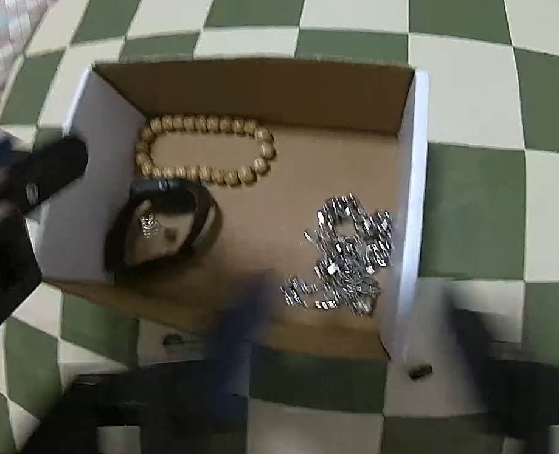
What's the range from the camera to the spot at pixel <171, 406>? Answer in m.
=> Roughly 0.067 m
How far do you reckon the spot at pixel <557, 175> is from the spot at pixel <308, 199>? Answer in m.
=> Roughly 0.158 m
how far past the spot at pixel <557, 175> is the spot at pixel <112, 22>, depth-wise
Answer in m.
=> Roughly 0.097 m
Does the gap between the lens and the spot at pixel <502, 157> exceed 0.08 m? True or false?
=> True
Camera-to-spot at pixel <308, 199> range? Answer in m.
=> Roughly 0.216 m
